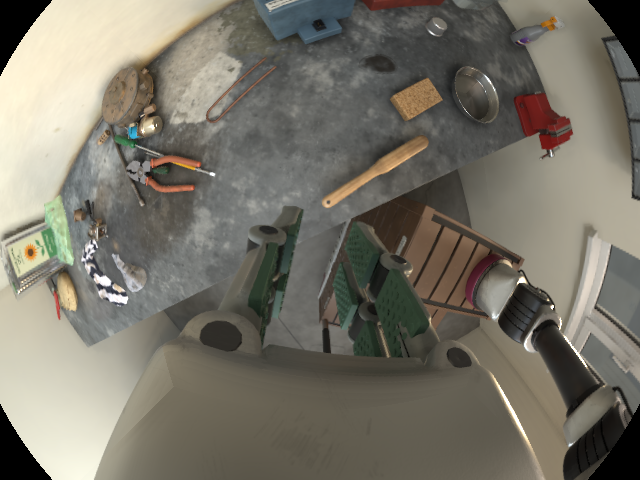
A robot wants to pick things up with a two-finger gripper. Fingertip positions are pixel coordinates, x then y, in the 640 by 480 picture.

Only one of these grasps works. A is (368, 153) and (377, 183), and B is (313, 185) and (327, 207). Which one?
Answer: A

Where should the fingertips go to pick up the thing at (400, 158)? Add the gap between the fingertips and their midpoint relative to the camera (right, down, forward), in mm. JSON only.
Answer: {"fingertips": [[369, 159], [381, 179]], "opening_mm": 50, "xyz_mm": [116, -150, 431]}

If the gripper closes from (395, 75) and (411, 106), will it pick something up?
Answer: No

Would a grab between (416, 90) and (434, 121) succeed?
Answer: No

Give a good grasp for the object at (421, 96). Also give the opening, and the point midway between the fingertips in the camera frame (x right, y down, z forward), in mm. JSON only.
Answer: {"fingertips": [[404, 85], [425, 115]], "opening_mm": 82, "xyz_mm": [212, -311, 380]}

